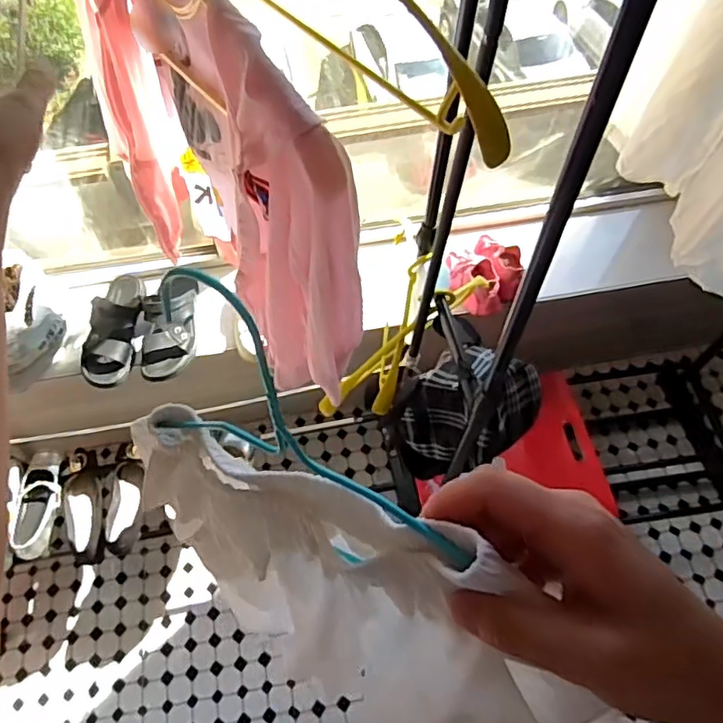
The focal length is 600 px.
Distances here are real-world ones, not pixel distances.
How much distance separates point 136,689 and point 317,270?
1.209m

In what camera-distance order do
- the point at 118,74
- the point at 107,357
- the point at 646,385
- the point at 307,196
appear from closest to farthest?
1. the point at 307,196
2. the point at 118,74
3. the point at 107,357
4. the point at 646,385

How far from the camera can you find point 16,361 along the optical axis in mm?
1097

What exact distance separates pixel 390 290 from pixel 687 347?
106.9cm

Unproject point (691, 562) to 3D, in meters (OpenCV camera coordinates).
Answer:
(0.732, 0.436, 1.491)

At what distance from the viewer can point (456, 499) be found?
0.257 m

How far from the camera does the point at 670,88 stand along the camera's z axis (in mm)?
955

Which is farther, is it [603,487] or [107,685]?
[603,487]

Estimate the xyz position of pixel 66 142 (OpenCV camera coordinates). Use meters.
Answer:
(-1.072, -0.792, 2.008)

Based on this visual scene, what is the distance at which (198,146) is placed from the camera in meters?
0.530

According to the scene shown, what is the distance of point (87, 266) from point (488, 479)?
1313 millimetres

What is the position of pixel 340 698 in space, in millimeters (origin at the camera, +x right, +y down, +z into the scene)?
(-27, 360, 709)

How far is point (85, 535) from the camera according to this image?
124.1 centimetres

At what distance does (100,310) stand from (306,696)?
2.766 feet

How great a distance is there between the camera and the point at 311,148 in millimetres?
371

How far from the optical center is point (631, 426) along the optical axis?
5.421 ft

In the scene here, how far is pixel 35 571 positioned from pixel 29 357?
0.556 metres

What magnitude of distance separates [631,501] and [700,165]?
0.870 m

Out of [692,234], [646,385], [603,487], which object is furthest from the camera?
[646,385]

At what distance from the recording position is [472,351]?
3.300 ft

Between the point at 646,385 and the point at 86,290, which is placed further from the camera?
the point at 646,385

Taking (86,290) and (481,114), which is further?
(86,290)

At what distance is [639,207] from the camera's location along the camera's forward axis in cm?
150.4
